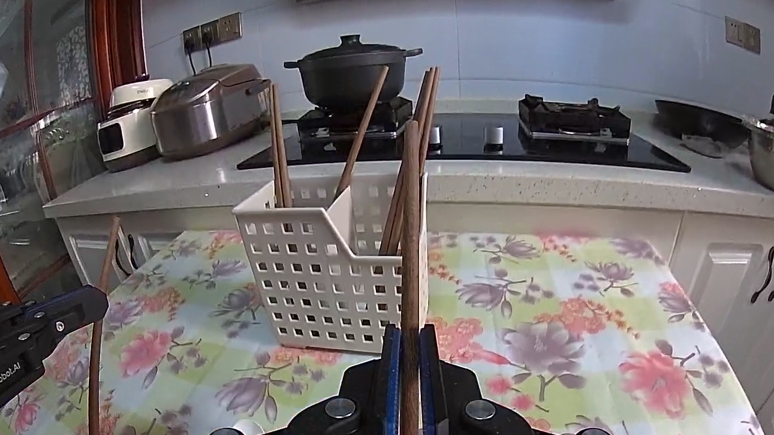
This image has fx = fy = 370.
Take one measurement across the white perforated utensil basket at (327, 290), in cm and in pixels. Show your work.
Actual span ≈ 15.9 cm
Edge pixels: (315, 177), (322, 348)
Span in the image = √((322 − 315)² + (348 − 177)²) = 171 px
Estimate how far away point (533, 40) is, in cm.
86.4
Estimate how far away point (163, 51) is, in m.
1.009
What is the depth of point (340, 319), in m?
0.310
